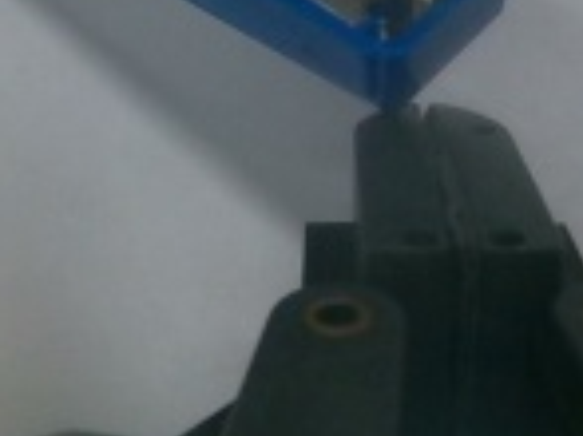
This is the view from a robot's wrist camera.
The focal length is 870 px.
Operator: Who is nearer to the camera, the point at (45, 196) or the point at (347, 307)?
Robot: The point at (347, 307)
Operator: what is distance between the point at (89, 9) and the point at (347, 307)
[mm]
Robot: 92 millimeters
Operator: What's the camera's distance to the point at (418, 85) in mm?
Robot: 90 millimeters
